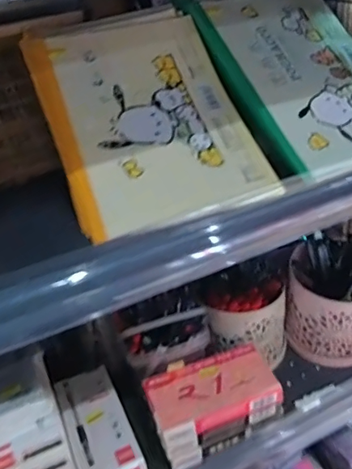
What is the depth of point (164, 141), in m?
0.509
